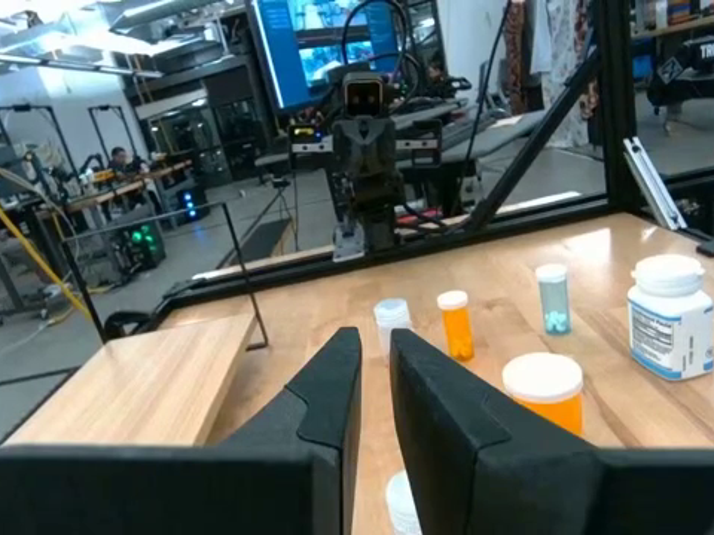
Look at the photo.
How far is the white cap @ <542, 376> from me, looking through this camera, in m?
Estimated at 0.284 meters.
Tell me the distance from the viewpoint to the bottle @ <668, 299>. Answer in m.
About 0.337 meters.
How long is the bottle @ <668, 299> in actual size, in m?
Roughly 0.091 meters at its longest.
